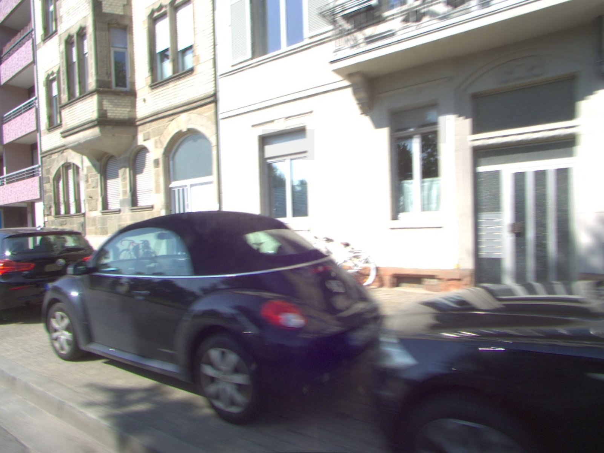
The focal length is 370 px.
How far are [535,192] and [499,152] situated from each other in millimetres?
856

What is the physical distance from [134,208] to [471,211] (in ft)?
32.7

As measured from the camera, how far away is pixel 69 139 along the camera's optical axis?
12501 mm

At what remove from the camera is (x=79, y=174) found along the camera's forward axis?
1431 cm

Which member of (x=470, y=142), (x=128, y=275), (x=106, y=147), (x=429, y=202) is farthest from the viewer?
(x=106, y=147)

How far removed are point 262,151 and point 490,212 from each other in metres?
5.16

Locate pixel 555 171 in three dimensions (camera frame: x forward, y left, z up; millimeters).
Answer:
(5700, -3935, 824)

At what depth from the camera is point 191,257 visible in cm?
300

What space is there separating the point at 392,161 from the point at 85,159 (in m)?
11.7

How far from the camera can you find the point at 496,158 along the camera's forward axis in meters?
6.24

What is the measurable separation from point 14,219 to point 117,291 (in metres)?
24.5

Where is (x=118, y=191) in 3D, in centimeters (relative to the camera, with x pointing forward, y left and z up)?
(1276, 626, 115)

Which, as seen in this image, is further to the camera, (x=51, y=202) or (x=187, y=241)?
(x=51, y=202)

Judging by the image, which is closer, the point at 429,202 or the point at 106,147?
the point at 429,202

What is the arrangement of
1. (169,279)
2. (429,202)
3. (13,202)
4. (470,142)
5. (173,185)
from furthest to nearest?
(13,202)
(173,185)
(429,202)
(470,142)
(169,279)

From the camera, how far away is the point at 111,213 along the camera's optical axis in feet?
41.3

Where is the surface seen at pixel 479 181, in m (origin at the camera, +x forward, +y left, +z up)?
(6.47, -3.12, 0.76)

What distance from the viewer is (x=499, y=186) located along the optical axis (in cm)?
617

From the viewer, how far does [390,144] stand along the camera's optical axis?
7059 millimetres

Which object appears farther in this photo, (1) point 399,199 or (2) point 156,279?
(1) point 399,199

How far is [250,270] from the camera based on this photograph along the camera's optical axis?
2.82 meters

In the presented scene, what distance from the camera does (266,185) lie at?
898 cm

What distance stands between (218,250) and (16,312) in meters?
5.87
